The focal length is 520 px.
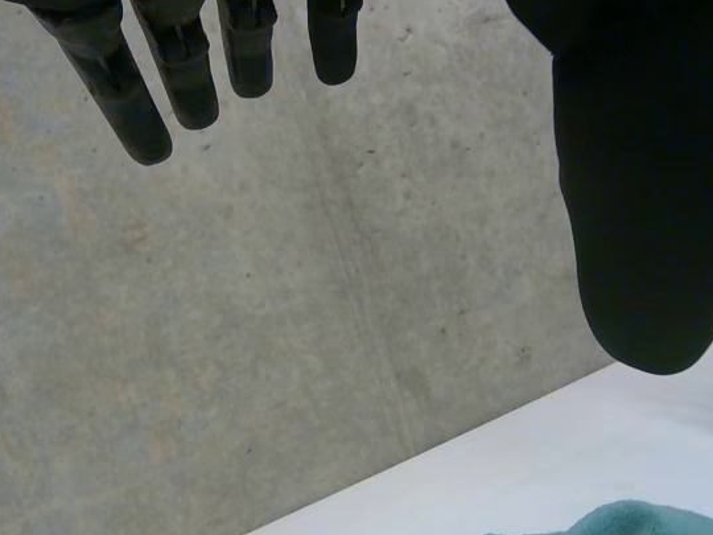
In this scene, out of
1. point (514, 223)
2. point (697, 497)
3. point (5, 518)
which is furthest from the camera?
point (514, 223)

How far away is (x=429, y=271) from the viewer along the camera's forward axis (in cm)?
74.0

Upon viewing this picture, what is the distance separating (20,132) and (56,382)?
29.7cm

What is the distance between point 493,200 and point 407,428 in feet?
1.161

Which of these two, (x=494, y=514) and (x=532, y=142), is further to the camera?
(x=532, y=142)

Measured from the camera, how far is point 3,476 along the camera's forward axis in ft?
1.942

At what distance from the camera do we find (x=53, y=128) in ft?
1.995

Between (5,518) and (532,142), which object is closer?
(5,518)

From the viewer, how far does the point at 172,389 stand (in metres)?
0.643

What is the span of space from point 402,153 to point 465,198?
114mm

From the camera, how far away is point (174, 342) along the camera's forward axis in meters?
0.644

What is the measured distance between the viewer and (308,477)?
0.688m

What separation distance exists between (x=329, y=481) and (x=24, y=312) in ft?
1.433

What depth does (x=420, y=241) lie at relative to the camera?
73.6 centimetres

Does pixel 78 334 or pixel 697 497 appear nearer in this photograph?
pixel 697 497

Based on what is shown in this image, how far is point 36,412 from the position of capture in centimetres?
60.2

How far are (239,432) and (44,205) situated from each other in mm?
365

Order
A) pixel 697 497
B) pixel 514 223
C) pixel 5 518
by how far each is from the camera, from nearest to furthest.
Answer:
pixel 697 497 < pixel 5 518 < pixel 514 223

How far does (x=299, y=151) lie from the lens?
690 millimetres

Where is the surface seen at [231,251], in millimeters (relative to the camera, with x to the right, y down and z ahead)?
(-160, -20, 664)

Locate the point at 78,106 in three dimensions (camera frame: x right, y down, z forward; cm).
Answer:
(-33.2, -19.3, 61.5)

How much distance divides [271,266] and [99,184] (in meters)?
0.229

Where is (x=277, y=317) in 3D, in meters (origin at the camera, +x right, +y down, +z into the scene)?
(-0.103, 0.066, 0.680)
